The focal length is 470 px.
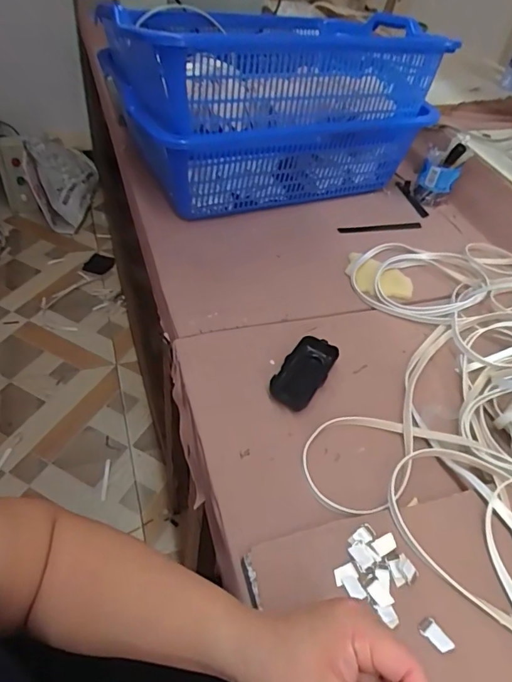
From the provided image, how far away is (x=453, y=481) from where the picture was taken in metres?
0.492

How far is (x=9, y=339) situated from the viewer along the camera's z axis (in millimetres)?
1408

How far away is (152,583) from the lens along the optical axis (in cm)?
33.1

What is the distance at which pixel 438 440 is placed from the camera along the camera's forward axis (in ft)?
1.717

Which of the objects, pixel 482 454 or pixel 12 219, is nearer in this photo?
pixel 482 454

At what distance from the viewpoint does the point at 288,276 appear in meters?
0.728

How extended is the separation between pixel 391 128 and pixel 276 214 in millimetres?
242

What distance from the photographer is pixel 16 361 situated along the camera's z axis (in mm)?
1361

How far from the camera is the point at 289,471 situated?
0.498 metres

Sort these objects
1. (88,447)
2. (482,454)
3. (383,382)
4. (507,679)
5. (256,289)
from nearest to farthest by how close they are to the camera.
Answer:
(507,679), (482,454), (383,382), (256,289), (88,447)

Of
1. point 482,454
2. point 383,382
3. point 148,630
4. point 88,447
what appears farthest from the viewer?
point 88,447

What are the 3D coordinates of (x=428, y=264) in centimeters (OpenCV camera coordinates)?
(28.2, -12.5, 77.1)

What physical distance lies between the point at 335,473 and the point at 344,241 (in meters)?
0.448

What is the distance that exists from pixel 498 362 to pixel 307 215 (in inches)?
16.54

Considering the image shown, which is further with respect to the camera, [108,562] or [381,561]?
[381,561]

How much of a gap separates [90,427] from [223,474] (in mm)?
871

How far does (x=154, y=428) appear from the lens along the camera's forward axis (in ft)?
4.130

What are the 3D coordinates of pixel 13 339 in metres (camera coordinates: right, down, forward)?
(-0.729, -0.005, 1.414)

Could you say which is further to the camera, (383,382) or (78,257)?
(78,257)

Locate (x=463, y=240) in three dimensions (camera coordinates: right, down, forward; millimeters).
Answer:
(379, -184, 859)

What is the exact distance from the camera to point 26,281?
1.595 m

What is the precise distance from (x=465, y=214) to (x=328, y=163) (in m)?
0.286

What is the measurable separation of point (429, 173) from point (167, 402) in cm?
84.5
